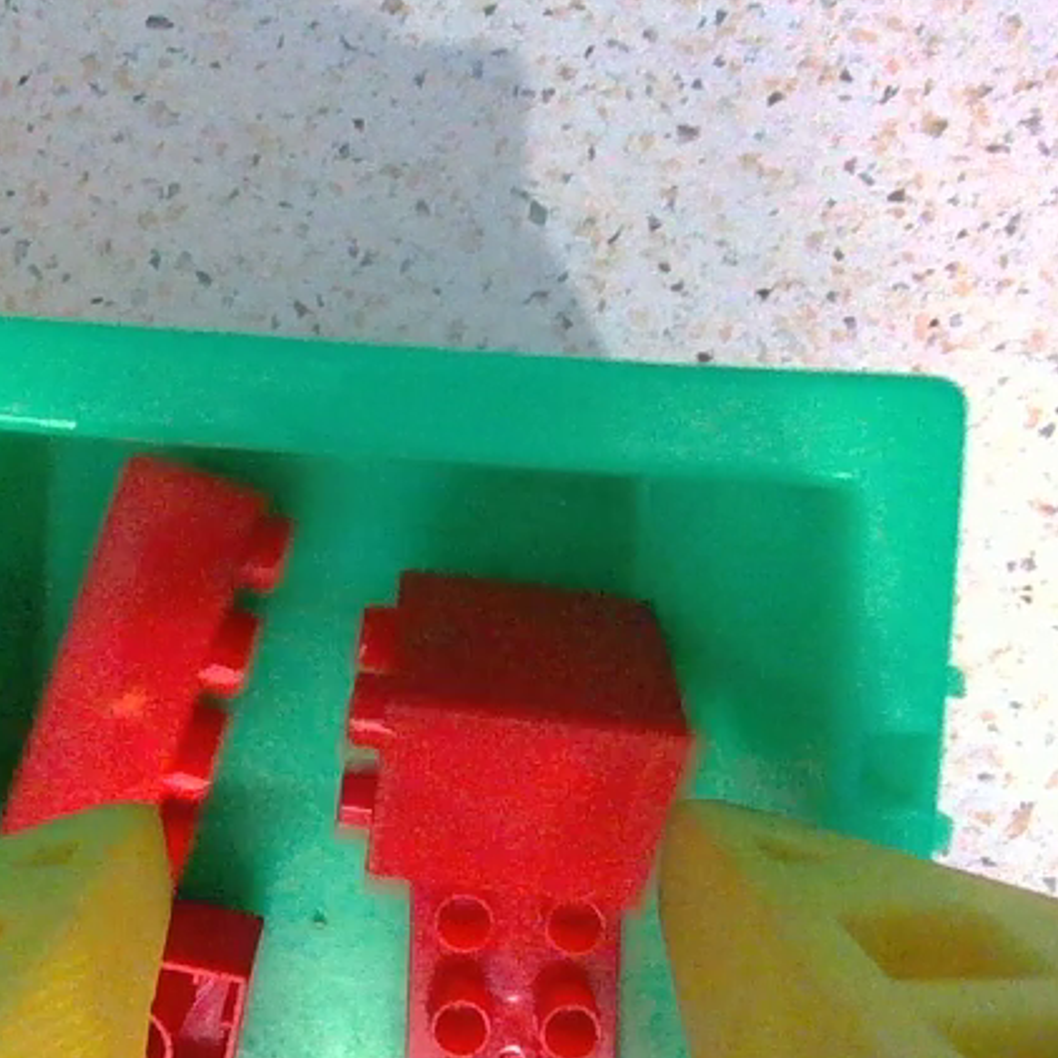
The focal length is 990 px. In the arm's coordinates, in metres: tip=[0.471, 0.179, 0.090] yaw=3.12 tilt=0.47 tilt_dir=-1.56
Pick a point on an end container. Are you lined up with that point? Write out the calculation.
End container: at (345, 375)
Going straight down, the gripper lands at: (415, 783)
Error right in the image ≈ -0.006 m
Error up in the image ≈ 0.044 m
Image right, in the arm's axes = (cos(yaw), sin(yaw)) = (cos(3.12), sin(3.12)) = (-1.000, 0.022)
Image up, in the arm's axes = (-sin(yaw), cos(yaw)) = (-0.022, -1.000)
Move = error right · image right + error up · image up = -0.006 · (-1.000, 0.022) + 0.044 · (-0.022, -1.000) = (0.005, -0.044) m
New position = tip + move = (0.471, 0.179) + (0.005, -0.044) = (0.476, 0.135) m
Length of the move = √(0.005² + (-0.044)²) = 0.044 m
Lined up (within 0.02 m)? 0.044 ≥ 0.02, so no
